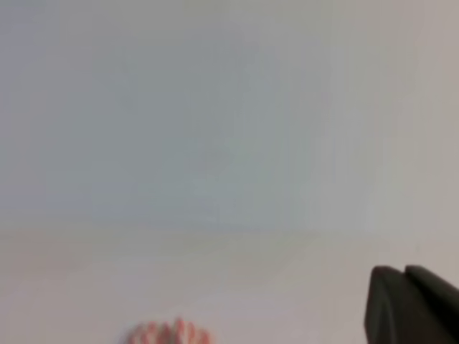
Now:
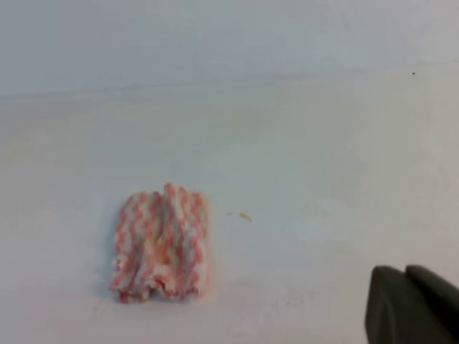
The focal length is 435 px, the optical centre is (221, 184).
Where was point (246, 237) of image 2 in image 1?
out of view
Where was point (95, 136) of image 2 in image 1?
[113, 259]
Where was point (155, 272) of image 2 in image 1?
out of view
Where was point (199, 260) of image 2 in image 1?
out of view
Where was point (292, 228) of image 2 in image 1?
out of view
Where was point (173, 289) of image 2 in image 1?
out of view
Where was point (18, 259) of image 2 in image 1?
out of view
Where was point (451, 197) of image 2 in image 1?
out of view
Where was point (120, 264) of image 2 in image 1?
out of view
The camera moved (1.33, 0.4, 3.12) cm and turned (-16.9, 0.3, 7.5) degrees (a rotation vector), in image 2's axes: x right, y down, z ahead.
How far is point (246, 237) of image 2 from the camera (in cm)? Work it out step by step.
Match in image 1: out of view, so can't triangulate
Depth ≈ 33.9 cm
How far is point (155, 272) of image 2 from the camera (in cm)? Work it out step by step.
Match in image 1: out of view, so can't triangulate
Depth ≈ 29.4 cm
